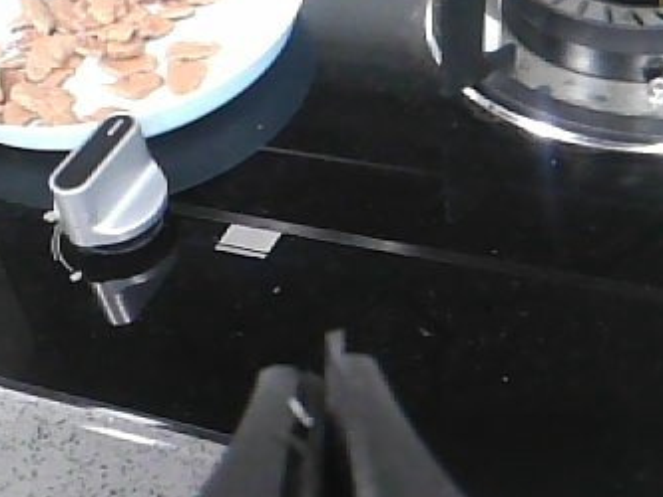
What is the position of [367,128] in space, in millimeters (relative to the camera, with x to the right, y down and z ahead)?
(15, -49, 395)

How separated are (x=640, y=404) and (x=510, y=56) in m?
0.15

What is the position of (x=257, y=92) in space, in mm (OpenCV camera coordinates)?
(-32, -67, 417)

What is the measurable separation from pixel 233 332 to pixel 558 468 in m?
0.11

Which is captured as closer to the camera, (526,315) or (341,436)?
(341,436)

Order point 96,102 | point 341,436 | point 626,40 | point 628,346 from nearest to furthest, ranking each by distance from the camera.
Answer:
point 341,436, point 628,346, point 626,40, point 96,102

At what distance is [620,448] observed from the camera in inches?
11.46

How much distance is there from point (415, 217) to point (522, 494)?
0.364 feet

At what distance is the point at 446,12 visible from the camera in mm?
358

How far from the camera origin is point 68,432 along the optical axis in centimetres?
31.5

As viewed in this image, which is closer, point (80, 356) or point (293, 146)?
point (80, 356)

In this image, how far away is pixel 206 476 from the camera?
0.30 meters

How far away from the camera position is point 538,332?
12.61 inches

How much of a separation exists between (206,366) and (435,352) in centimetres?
7.4

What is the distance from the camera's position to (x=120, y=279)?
13.84 inches

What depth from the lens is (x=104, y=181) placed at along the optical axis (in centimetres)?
33.8

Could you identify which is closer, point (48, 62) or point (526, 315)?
point (526, 315)

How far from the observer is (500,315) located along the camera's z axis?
12.82 inches

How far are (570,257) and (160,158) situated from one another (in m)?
0.17

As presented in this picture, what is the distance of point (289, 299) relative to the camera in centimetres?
33.9

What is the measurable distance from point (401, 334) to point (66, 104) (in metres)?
0.18

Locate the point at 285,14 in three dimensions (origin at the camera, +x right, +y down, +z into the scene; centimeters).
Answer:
(-2.0, -10.1, 41.8)

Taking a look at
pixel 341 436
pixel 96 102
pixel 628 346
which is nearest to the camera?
pixel 341 436
